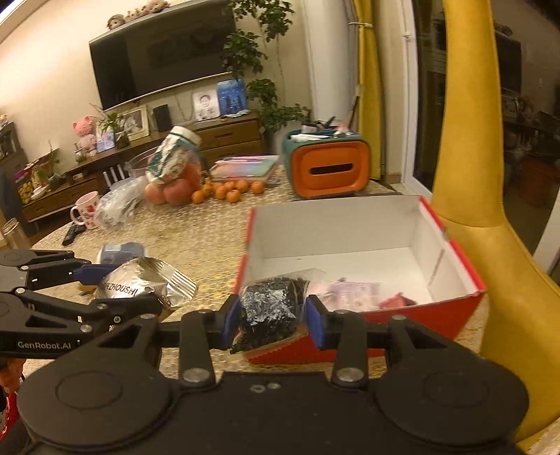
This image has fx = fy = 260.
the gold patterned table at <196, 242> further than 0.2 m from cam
yes
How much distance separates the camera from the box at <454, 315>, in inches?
The box at <454, 315> sits about 9.0 in away.
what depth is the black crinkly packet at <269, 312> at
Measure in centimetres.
12.8 cm.
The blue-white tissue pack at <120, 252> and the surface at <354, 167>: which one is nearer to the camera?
The blue-white tissue pack at <120, 252>, I think.
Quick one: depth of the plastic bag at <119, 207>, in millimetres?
638 mm.
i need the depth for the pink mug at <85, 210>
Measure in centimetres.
Depth: 64.4 cm.
